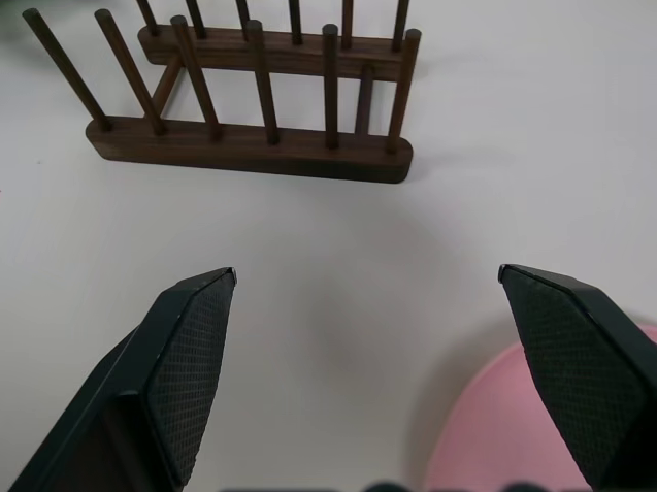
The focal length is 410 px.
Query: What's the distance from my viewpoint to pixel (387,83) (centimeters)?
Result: 29.3 centimeters
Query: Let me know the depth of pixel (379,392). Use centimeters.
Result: 20.1 centimeters
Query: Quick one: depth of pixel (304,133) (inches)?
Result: 10.0 inches
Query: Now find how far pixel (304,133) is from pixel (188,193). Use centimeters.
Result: 8.2 centimeters
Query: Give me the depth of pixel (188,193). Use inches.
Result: 10.0 inches
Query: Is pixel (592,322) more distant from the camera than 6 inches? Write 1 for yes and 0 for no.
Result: 0
